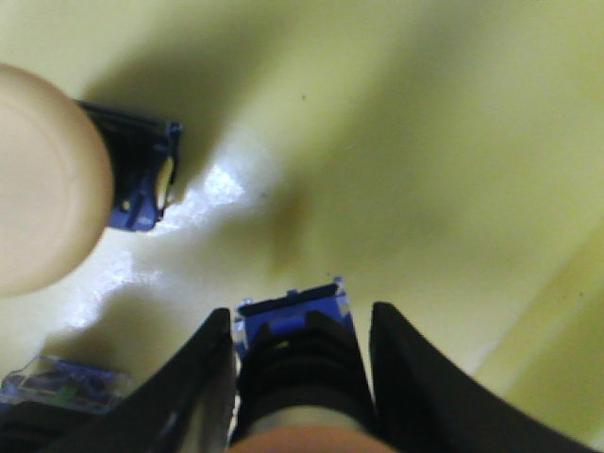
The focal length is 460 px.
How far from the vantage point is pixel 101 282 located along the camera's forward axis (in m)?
0.158

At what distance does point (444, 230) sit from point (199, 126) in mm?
91

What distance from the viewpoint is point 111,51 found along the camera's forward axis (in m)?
0.147

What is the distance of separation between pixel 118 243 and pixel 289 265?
58 mm

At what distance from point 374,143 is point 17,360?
0.142 m

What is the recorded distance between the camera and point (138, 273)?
15.9 cm

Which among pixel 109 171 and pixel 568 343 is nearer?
pixel 109 171

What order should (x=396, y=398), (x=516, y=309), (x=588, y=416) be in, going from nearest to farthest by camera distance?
(x=396, y=398) → (x=588, y=416) → (x=516, y=309)

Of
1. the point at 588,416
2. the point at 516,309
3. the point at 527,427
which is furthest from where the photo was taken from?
the point at 516,309

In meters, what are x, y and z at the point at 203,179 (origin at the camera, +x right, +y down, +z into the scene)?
(-0.032, -0.012, 0.155)

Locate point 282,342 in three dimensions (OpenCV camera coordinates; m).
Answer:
(-0.004, 0.027, 0.101)

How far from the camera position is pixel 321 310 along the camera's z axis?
0.369 ft

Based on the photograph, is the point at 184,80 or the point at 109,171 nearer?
the point at 109,171

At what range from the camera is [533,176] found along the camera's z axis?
0.163 m

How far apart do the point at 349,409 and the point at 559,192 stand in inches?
4.85

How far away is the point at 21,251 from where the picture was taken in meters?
0.078

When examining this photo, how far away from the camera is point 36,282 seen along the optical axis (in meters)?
0.080

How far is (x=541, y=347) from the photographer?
168mm

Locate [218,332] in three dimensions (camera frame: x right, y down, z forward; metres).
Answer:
(-0.017, 0.025, 0.098)

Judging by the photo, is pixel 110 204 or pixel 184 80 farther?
pixel 184 80

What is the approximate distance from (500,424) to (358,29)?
12.4cm

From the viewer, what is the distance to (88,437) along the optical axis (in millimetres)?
65

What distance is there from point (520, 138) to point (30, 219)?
0.149m
